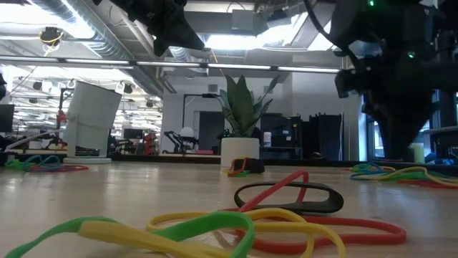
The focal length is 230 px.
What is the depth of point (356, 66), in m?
0.306
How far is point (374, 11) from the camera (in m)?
0.288
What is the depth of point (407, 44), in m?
0.304
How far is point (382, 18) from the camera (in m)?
0.293
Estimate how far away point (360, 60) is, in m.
0.305
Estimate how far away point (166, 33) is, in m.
0.420
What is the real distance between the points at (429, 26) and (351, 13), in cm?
10.9
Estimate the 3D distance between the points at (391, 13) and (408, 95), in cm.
10.5
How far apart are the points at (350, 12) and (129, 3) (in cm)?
34.9
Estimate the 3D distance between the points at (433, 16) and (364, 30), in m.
0.111
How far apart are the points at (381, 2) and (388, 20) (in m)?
0.024
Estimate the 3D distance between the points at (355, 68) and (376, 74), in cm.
3.2
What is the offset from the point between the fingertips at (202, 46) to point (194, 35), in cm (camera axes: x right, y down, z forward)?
-1.3, -1.7, -1.2
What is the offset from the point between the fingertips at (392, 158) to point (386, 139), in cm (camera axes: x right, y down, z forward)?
0.1, -2.6, 1.3
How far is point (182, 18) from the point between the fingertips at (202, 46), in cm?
6.0
